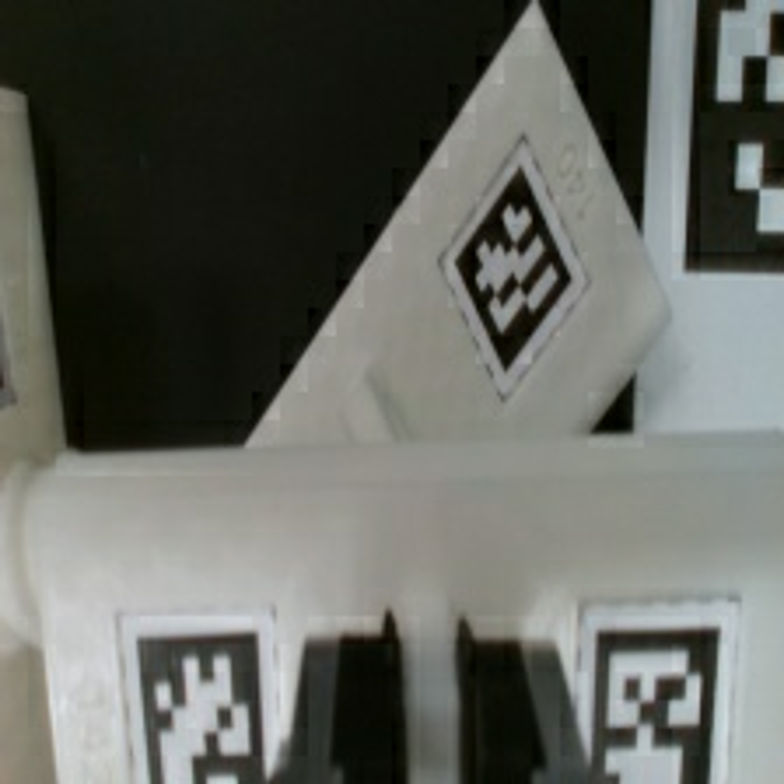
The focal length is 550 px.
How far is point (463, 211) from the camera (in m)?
0.132
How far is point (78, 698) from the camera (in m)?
0.082
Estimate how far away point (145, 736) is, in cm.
8.3
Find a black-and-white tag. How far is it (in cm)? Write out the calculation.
Position in the image: (201, 691)
Edge pixels: (127, 700), (271, 700)
Apparent span = 271 - 127 = 144 px
Actual span ≈ 2.1 cm
Distance from the camera = focal length · actual span / apparent span = 550 · 2.1 / 144 = 8.0 cm
